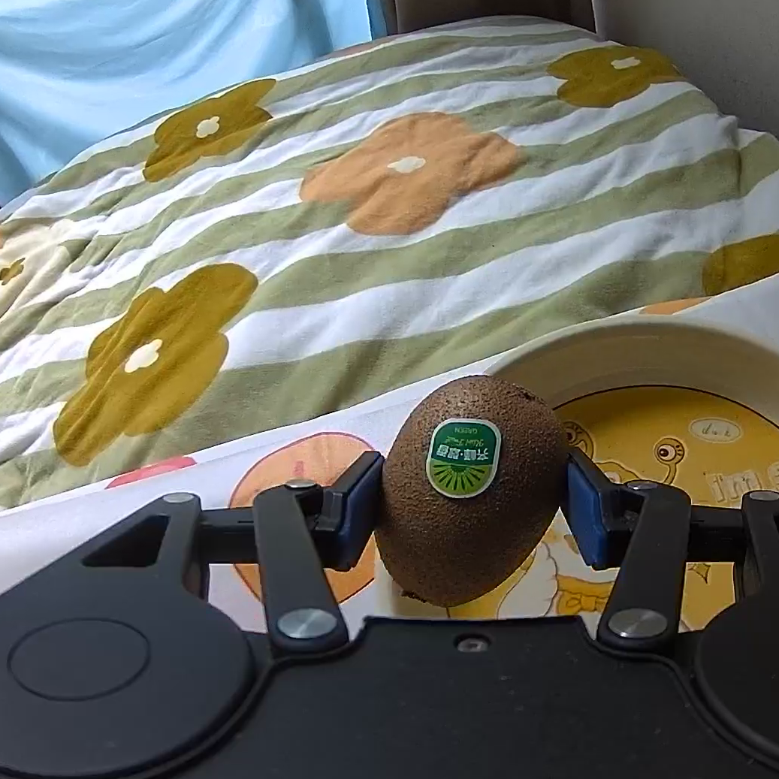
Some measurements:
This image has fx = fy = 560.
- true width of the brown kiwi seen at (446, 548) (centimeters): 4.3
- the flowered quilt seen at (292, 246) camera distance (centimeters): 63.4
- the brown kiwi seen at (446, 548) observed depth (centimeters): 12.5
